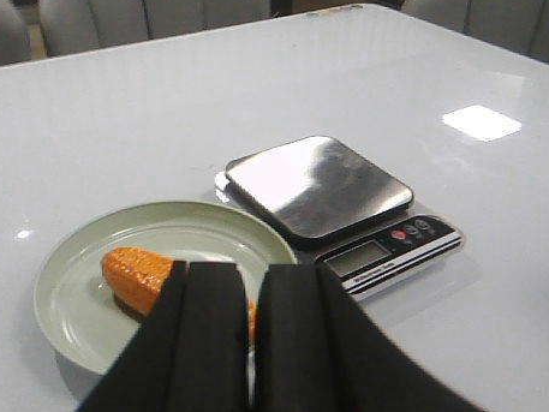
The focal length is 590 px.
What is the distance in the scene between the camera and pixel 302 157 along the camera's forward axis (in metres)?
0.58

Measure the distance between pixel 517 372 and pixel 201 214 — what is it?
27.6 centimetres

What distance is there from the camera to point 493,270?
518 millimetres

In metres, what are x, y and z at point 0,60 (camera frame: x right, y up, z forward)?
(-0.475, 0.252, 0.999)

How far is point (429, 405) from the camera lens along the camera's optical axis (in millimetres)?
72

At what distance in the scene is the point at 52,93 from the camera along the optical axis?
0.77 metres

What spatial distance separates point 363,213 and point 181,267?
41.0 cm

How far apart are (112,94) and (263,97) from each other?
0.664 feet

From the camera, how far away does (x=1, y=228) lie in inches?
20.88

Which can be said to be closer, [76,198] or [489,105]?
[76,198]

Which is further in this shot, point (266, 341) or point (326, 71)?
point (326, 71)

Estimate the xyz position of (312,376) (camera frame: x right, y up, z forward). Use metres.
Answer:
(0.005, -0.024, 0.086)

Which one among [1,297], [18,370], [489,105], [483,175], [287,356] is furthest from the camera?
[489,105]

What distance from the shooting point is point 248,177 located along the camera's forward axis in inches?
21.62

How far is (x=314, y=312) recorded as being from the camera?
3.96 inches

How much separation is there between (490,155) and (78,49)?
2.553 feet

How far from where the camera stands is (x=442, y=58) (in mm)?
935

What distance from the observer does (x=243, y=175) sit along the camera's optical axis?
55.0cm

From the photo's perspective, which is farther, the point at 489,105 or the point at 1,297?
the point at 489,105

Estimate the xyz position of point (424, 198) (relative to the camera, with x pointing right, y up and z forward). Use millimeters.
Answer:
(152, 8, 604)

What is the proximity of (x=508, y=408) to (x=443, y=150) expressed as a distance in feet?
1.14

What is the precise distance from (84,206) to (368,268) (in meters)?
0.28

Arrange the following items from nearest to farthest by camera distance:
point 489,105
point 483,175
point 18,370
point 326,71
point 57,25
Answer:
point 18,370, point 483,175, point 489,105, point 326,71, point 57,25
